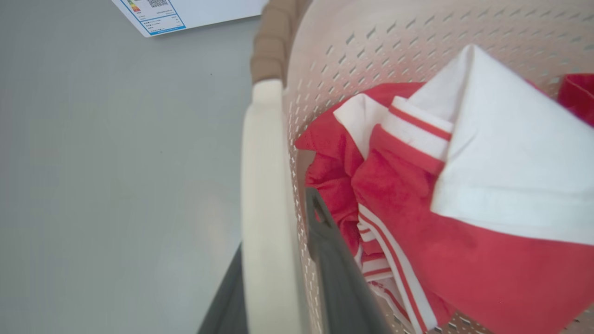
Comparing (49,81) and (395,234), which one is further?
(49,81)

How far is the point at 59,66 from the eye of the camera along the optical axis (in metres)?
0.418

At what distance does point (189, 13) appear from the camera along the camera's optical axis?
0.377 meters

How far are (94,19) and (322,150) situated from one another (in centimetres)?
56.7

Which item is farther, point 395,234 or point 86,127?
point 86,127

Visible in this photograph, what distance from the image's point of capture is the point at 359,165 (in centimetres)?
16.1

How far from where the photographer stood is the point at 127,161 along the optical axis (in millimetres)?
409

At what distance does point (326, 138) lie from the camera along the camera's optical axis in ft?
0.537

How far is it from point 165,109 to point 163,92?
34 millimetres

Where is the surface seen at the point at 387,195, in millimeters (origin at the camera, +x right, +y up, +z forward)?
(57, -22, 141)

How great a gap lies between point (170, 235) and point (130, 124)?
0.224 m

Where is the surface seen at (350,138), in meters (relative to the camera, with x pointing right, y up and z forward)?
(0.039, 0.015, 0.160)

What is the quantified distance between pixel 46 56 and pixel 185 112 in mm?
310

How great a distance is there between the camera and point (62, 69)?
16.47 inches

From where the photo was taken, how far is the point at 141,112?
42.1cm

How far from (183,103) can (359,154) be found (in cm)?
38.6

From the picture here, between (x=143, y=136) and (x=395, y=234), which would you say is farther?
(x=143, y=136)

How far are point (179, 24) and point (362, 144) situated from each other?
0.417 meters

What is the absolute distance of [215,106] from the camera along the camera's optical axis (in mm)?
430

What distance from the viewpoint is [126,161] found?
0.409 metres

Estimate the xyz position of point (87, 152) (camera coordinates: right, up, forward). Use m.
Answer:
(-0.386, 0.013, 0.407)
